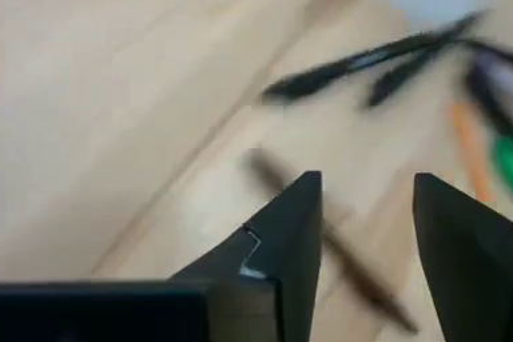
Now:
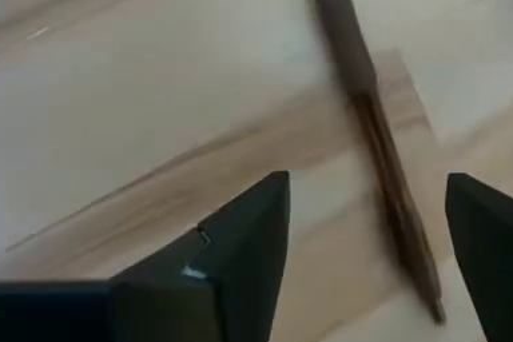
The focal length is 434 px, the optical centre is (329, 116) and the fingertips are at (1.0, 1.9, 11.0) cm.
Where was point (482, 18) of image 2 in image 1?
[352, 136]
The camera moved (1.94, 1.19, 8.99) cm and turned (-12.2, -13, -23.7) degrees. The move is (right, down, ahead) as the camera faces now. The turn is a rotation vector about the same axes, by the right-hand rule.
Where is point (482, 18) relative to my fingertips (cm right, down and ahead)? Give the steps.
In image 1: (352, 136)
Lens distortion: small
Corrected for the turn = (352, 136) rotated by (12.2, 13, 23.7) degrees = (461, 73)
Parallax in y = 73 - 18 = 55 px
Pixels from centre = 73 - 116 = -43 px
Depth = (focal length × move down - pixels from centre × move ahead) / parallax = (434 × 1.19 - (-43) × 8.99) / 55 = (516.46 - (-386.57)) / 55 = 903.03 / 55 = 16.4 cm
Right of the camera = (x - centre x) × depth / focal length = (482 - 329) × 16.4 / 434 = 5.8 cm
Down from the camera = (y - centre y) × depth / focal length = (18 - 116) × 16.4 / 434 = -3.7 cm
From the fingertips = (right, down, depth) - fingertips = (5.8, -3.7, 16.4) - (1.0, 1.9, 11.0) = (4.8, -5.6, 5.4) cm
Is that point where the fingertips would close? no
